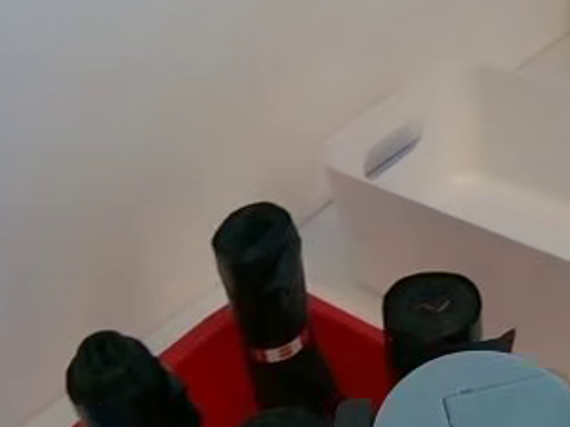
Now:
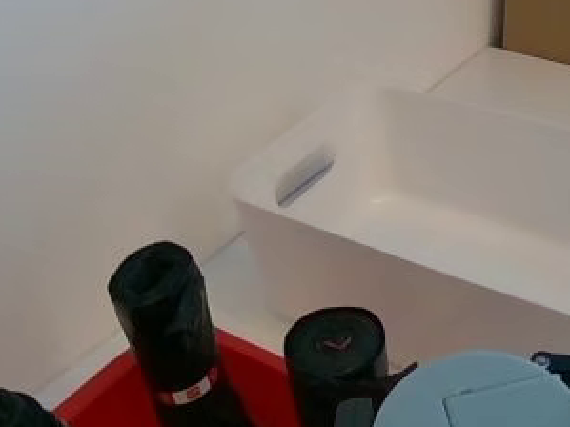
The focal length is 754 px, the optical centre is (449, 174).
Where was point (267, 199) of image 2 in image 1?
[357, 170]
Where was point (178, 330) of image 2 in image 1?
[276, 288]
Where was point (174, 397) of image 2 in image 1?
[267, 355]
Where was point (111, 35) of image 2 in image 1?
[215, 2]
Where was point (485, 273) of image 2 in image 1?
[568, 255]
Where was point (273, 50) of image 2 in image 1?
[365, 25]
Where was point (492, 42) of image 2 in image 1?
out of view
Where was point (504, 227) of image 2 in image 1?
out of view
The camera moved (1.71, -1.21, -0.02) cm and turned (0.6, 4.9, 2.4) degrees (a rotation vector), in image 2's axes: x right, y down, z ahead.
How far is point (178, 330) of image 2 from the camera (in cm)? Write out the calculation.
Same point in image 1: (276, 288)
Lens distortion: small
With the camera's turn undone = (276, 288) rotated by (-0.6, -4.9, -2.4) degrees = (212, 308)
Parallax in x = 212 − 178 = 34 px
Pixels from centre = 212 − 449 = -237 px
Depth = (focal length × move right − pixels from centre × move ahead) / parallax = (754 × 1.71 − (-237) × (-0.02)) / 34 = (1289.34 − 4.74) / 34 = 1284.6 / 34 = 37.8 cm
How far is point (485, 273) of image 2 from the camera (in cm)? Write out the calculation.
Same point in image 1: (568, 255)
Lens distortion: small
With the camera's turn undone = (568, 255) rotated by (-0.6, -4.9, -2.4) degrees = (506, 258)
Parallax in x = 506 − 485 = 21 px
Pixels from centre = 506 − 449 = 57 px
Depth = (focal length × move right − pixels from centre × move ahead) / parallax = (754 × 1.71 − 57 × (-0.02)) / 21 = (1289.34 − (-1.14)) / 21 = 1290.48 / 21 = 61.5 cm
